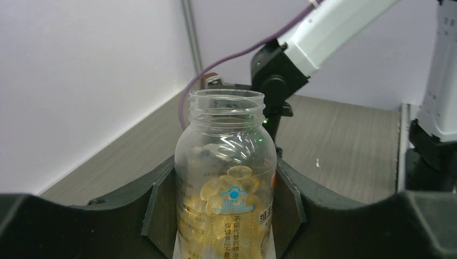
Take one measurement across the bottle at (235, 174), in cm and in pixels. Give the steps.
Real span ≈ 4.5 cm
Edge pixels: (176, 174), (274, 174)
Apparent span = 274 - 176 = 98 px
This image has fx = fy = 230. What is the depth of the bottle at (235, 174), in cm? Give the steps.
Depth = focal length * real span / apparent span = 230 * 4.5 / 98 = 10.6 cm
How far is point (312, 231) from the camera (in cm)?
6.6
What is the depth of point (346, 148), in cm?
56.0
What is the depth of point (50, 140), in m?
0.573
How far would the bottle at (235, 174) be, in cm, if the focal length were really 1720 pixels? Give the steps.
Depth = focal length * real span / apparent span = 1720 * 4.5 / 98 = 79.0 cm
